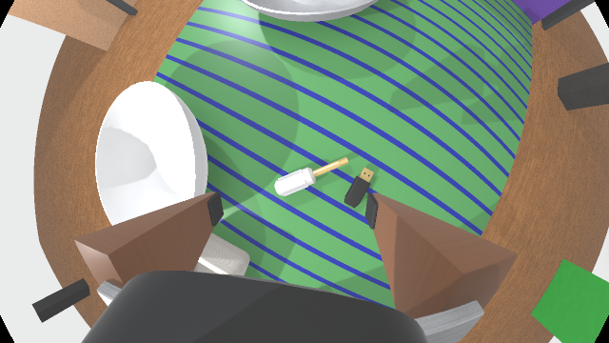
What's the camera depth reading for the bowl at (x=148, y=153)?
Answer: 24.3 centimeters
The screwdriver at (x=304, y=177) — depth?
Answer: 20.9 centimeters
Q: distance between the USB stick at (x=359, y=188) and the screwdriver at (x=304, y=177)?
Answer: 5.8 centimeters
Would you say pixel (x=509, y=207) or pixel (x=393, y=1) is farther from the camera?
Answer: Pixel (x=509, y=207)
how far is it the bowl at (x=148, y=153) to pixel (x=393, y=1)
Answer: 40.3 centimeters
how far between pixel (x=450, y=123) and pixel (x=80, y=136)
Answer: 243.5 centimeters
